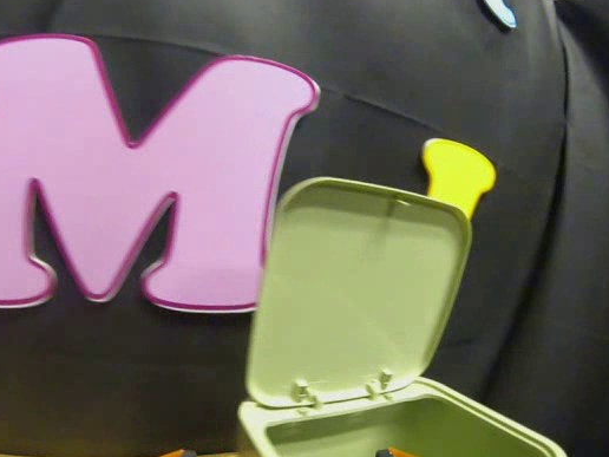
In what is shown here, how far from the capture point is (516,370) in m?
0.699

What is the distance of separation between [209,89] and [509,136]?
1.728 ft

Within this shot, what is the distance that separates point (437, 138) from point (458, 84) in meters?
0.127

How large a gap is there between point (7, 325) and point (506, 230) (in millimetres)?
770

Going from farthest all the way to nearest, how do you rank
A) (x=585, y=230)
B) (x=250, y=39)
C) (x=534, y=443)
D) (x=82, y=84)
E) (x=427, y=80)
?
(x=585, y=230) → (x=427, y=80) → (x=250, y=39) → (x=82, y=84) → (x=534, y=443)

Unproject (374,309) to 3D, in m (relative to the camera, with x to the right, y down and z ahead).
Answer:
(0.057, 0.074, 0.299)

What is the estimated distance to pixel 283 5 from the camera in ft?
1.271

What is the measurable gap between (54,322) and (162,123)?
0.253m

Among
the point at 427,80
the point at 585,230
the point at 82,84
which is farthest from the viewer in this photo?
the point at 585,230

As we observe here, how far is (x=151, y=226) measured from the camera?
0.351 m

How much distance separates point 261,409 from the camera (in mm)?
256

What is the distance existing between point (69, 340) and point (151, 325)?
3.80 inches

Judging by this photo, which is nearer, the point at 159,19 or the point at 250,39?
the point at 159,19

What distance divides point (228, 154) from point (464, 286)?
1.484ft

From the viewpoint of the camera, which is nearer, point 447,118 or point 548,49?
point 447,118

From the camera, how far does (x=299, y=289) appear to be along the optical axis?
0.263m

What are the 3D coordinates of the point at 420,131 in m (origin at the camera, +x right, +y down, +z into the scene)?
(0.158, -0.156, 0.497)

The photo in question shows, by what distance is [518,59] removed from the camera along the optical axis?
616mm

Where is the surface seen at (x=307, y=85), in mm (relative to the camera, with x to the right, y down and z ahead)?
(4, -186, 408)

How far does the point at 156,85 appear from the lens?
33.4 centimetres

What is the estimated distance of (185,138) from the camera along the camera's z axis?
0.353 metres

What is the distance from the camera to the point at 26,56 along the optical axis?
0.264 m

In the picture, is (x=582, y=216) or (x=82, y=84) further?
(x=582, y=216)
